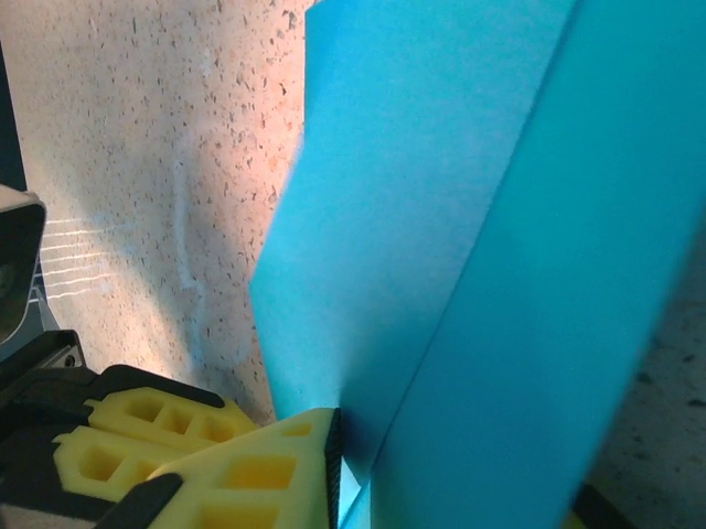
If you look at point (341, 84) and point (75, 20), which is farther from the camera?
point (75, 20)

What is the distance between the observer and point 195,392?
0.142m

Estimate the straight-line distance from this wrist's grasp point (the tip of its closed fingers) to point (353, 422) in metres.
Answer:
0.006

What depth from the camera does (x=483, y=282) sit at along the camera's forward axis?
67 mm

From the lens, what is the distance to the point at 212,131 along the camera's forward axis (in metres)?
0.138

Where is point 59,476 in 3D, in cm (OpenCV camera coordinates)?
(-7.1, 5.0, 10.2)

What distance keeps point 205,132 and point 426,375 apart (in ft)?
0.357

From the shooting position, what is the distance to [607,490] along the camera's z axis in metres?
0.066

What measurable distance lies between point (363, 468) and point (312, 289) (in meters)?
0.043

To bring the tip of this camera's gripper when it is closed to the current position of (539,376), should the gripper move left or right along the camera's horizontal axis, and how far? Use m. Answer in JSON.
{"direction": "right", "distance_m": 0.025}

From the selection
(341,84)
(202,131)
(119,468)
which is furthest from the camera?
(202,131)

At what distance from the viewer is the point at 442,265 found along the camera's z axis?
7.4cm

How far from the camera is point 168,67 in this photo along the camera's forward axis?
154mm

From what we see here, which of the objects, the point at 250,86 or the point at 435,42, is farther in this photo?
the point at 250,86

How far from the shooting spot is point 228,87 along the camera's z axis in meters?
0.126

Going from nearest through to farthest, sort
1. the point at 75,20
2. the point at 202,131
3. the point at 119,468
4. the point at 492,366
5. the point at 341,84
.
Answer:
1. the point at 492,366
2. the point at 341,84
3. the point at 119,468
4. the point at 202,131
5. the point at 75,20

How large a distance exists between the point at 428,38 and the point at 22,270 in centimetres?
12.3

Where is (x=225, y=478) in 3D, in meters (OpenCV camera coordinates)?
(-0.020, 0.032, 0.065)

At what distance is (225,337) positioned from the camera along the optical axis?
0.522ft

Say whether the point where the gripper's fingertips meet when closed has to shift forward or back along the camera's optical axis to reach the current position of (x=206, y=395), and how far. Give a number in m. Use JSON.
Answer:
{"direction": "forward", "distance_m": 0.049}

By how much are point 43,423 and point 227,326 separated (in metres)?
0.060

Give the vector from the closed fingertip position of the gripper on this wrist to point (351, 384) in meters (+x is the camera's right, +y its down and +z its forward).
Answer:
(-0.002, -0.008, 0.006)

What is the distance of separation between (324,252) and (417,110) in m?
0.040

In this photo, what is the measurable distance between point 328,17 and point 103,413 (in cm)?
12.0

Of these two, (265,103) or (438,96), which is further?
(265,103)

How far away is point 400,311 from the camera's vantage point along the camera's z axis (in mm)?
83

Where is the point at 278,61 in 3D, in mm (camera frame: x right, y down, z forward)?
(-19, -51, 106)
